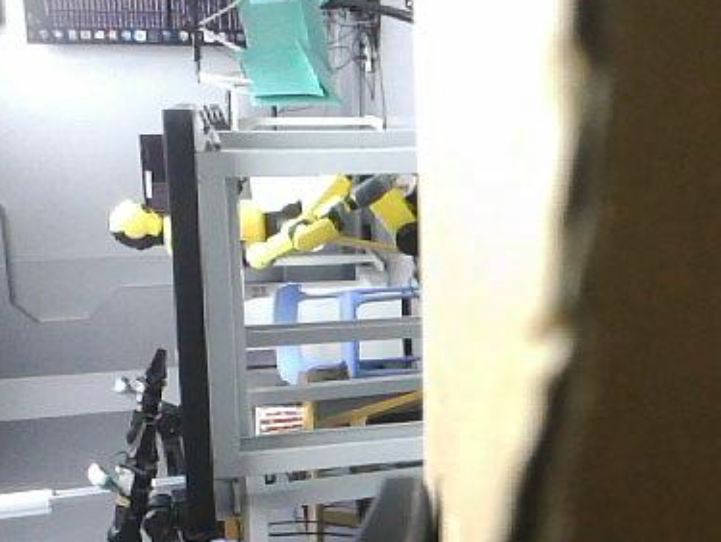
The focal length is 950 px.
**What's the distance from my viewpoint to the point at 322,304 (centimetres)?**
Its depth is about 384.3 centimetres.

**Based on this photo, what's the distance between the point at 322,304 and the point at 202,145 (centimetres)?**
Around 226.0 centimetres.

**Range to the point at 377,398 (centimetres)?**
The depth is 312.4 centimetres.

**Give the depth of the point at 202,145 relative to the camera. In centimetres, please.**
Roughly 161.2 centimetres from the viewpoint.

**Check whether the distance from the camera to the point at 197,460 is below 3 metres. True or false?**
True.

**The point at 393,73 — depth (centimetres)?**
Looks like 474.8 centimetres.

